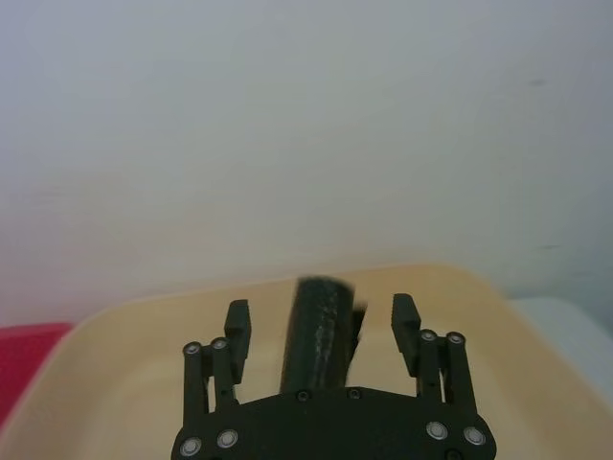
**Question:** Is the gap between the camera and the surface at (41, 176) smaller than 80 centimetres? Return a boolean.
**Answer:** true

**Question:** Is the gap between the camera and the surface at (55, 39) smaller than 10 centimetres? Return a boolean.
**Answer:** false

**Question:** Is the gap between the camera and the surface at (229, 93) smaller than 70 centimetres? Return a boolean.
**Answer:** true

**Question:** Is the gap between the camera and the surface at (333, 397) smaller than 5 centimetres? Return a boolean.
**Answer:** false

